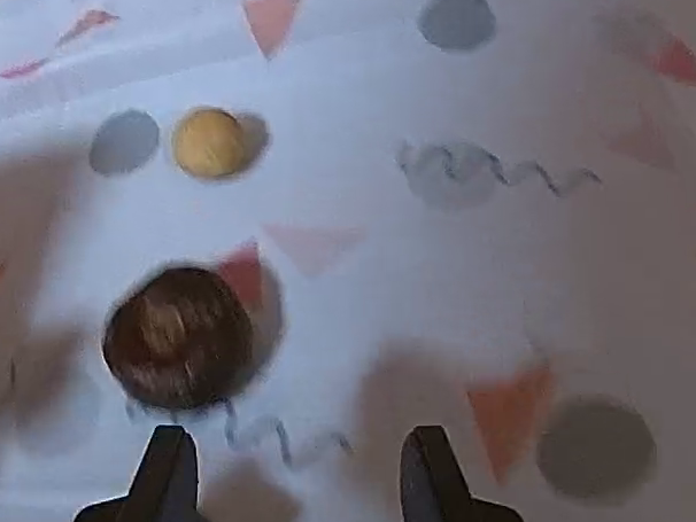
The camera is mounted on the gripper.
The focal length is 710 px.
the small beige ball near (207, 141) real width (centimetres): 2.7
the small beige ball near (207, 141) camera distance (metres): 0.242
